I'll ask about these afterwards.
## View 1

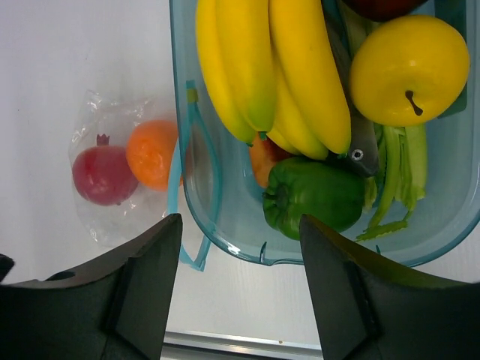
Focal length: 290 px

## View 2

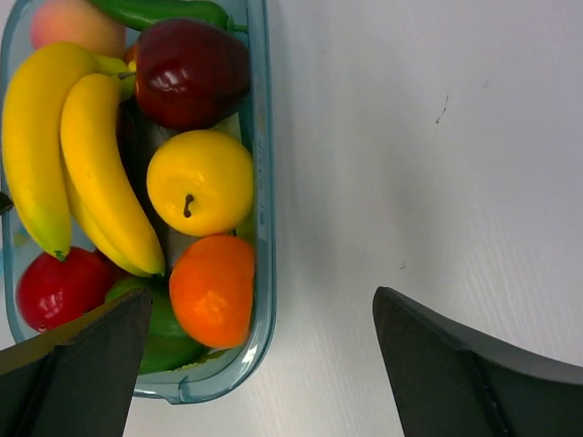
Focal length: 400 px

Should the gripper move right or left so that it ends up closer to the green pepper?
left
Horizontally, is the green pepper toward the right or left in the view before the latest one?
right
